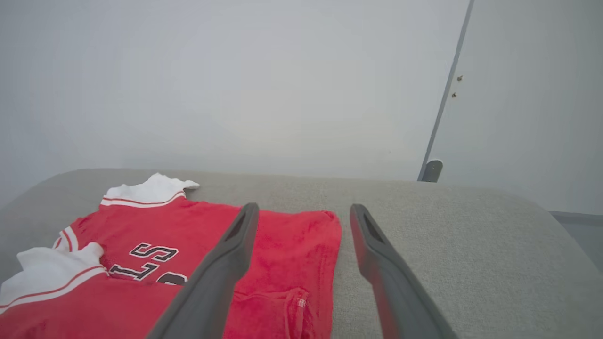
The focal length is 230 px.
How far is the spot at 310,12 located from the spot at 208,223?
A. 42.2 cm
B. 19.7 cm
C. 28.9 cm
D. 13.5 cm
A
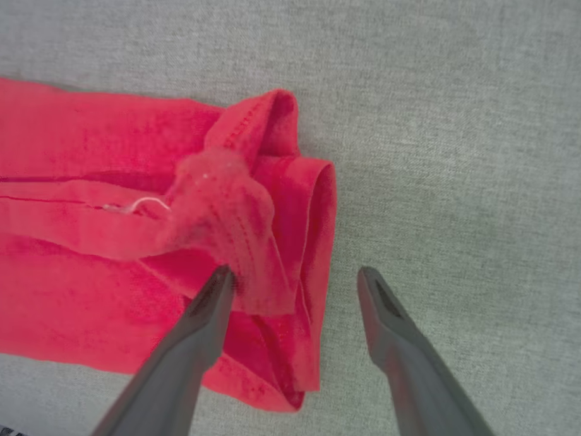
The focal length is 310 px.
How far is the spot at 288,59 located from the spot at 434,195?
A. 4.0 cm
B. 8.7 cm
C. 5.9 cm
B
